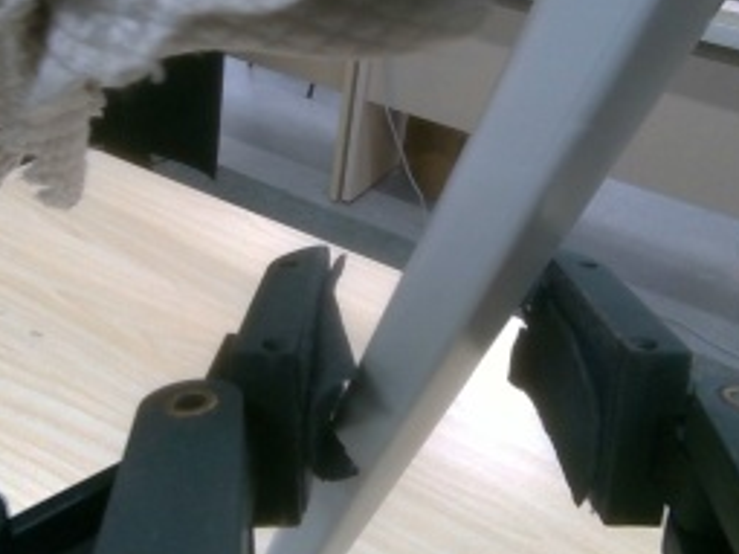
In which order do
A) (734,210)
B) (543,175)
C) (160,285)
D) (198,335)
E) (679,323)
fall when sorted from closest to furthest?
(543,175)
(198,335)
(160,285)
(734,210)
(679,323)

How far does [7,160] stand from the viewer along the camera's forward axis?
3.34 inches

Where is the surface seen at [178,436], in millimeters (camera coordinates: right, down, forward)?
(-20, 16, 66)

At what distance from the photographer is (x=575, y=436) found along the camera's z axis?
85 mm

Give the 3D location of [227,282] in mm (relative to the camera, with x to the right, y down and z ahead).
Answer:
(-102, 4, 454)

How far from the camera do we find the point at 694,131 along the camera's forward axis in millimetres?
1369

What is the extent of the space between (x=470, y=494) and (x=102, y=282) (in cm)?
27.9

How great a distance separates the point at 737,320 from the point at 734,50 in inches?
29.87

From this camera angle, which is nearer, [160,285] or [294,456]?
[294,456]

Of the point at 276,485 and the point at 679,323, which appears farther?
the point at 679,323

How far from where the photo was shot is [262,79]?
104.54 inches

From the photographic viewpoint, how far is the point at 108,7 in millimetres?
68

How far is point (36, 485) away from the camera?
1.000ft

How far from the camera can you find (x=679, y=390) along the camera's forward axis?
0.07 meters

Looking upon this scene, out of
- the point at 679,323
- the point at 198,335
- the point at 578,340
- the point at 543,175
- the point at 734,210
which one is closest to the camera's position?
the point at 543,175

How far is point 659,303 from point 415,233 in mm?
688

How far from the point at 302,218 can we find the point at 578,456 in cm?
172.0

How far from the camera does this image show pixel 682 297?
1.74 m

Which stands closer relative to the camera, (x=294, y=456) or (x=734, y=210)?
(x=294, y=456)

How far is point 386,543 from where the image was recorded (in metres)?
0.31

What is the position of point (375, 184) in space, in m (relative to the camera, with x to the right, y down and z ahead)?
(0.018, -0.295, 1.993)

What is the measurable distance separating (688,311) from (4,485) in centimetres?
172.0

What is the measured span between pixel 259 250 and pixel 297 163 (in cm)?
161.6
